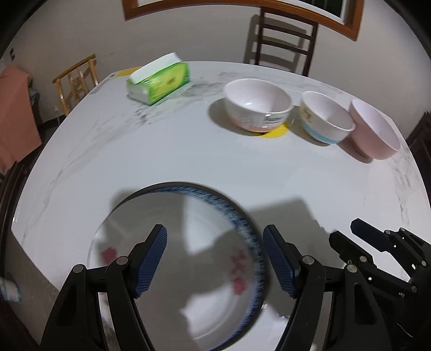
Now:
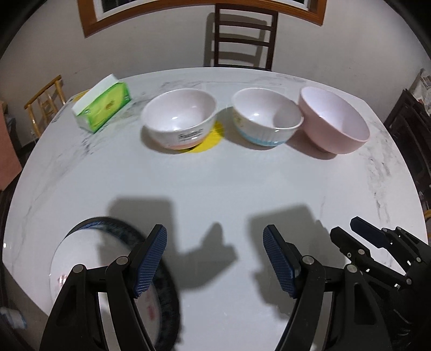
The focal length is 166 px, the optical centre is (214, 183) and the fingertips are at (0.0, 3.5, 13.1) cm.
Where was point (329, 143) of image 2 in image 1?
[369, 149]
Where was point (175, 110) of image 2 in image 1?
[250, 96]
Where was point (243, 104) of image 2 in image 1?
[310, 104]
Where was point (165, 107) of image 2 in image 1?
[242, 92]
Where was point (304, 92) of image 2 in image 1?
[354, 103]
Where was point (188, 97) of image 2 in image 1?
[262, 87]
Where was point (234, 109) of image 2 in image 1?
[305, 106]
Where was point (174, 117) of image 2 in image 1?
[248, 103]
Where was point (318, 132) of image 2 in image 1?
[363, 138]
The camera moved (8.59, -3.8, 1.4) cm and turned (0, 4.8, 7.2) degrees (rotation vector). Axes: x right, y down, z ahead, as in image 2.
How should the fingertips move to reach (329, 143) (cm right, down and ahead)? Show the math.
In image 1: (369, 149)
Lens distortion: too large to triangulate
Depth by eye: about 20.9 cm
Right of the camera: about 17.9 cm
Down from the camera: about -6.2 cm
From the fingertips = (right, down, depth) - fingertips = (17.9, -6.2, 20.9) - (0.0, 3.5, 13.1) = (17.9, -9.7, 7.8) cm
Between the fingers? no
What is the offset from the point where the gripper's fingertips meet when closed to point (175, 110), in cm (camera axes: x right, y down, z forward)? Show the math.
In image 1: (250, 96)
Lens distortion: too large to triangulate
Depth by eye: about 26.6 cm
Right of the camera: about -6.9 cm
Down from the camera: about -12.8 cm
From the fingertips = (right, down, depth) - fingertips = (-6.9, -12.8, 26.6) - (0.0, 3.5, 13.1) = (-6.9, -16.3, 13.5) cm
Between the fingers? no
